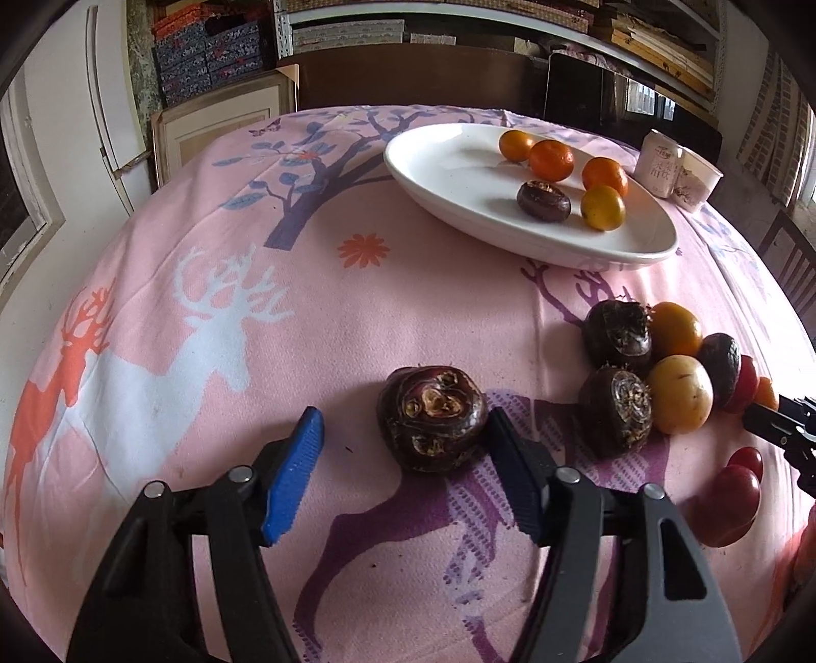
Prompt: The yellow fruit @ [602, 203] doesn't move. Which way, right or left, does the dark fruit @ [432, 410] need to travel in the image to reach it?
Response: Right.

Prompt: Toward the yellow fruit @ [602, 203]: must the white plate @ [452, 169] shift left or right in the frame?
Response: Right.

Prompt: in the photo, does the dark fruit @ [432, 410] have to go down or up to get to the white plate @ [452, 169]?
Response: Up.

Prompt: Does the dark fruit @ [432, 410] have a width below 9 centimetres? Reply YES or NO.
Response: YES.

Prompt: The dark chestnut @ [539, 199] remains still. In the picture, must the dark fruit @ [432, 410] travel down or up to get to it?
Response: Up.

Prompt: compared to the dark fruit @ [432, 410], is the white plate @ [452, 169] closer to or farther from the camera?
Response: Farther.

